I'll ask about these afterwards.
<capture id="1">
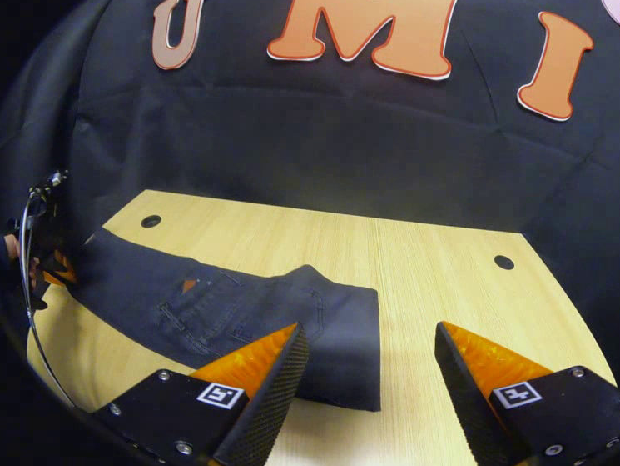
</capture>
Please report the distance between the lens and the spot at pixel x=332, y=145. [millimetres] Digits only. 554
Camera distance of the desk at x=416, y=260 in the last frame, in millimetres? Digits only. 536
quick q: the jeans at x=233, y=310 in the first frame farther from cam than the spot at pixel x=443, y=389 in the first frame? Yes.
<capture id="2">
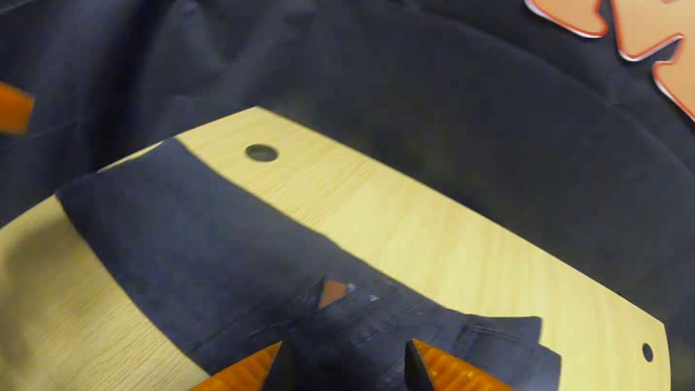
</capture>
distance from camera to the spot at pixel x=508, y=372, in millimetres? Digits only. 210
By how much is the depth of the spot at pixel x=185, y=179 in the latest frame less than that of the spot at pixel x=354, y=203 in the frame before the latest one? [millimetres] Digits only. 276
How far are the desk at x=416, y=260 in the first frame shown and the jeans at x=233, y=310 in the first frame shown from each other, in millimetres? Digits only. 383
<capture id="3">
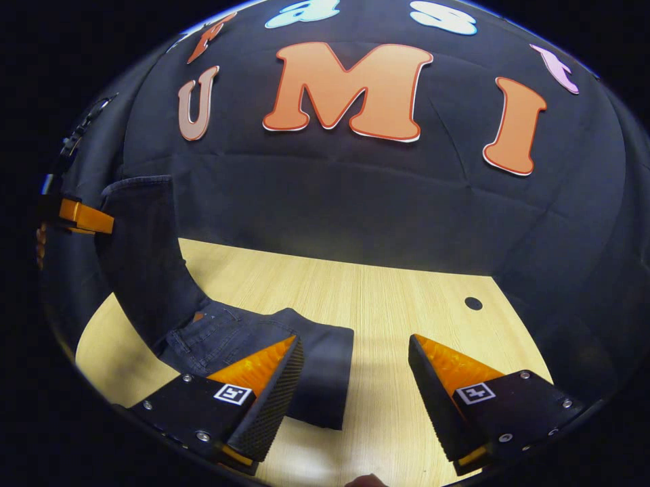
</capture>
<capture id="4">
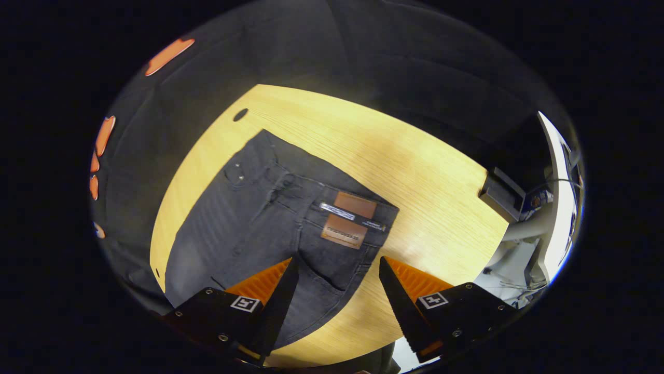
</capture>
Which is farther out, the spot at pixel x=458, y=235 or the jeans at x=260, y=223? jeans at x=260, y=223
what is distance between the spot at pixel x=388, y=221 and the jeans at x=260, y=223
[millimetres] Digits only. 188
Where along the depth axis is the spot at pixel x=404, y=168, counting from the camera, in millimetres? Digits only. 219
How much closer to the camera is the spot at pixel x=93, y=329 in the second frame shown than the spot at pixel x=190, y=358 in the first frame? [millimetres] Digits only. 131
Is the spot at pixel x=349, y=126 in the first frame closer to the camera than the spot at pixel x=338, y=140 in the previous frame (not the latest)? No.
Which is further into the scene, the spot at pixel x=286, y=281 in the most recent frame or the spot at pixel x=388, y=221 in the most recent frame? spot at pixel x=388, y=221 in the most recent frame
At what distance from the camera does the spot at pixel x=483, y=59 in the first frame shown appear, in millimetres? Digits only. 325
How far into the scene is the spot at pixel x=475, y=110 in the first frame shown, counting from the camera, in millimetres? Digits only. 411
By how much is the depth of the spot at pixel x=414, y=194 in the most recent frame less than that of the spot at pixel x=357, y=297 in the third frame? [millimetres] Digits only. 308
